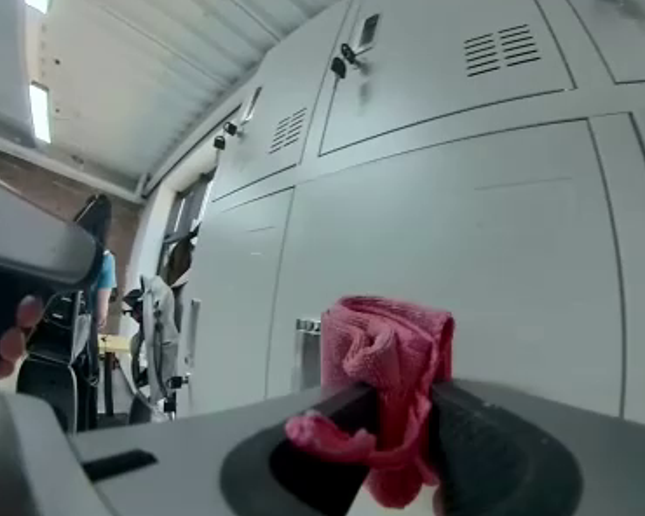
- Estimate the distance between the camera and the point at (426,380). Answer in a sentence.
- The point at (426,380) lies at roughly 3.6 in from the camera.
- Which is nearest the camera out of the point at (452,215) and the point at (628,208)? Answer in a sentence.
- Comparing the point at (452,215) and the point at (628,208), the smaller distance from the camera belongs to the point at (628,208).
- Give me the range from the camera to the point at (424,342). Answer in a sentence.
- The depth of the point at (424,342) is 3.8 in.
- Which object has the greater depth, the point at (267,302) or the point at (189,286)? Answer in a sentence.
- Comparing how far the point at (267,302) and the point at (189,286) are from the camera, the farther is the point at (189,286).
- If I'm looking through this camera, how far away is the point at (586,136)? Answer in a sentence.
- Measured from the camera, the point at (586,136) is 4.1 in away.
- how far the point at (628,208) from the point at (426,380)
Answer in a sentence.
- Measured point to point, the point at (628,208) and the point at (426,380) are 5.9 in apart.
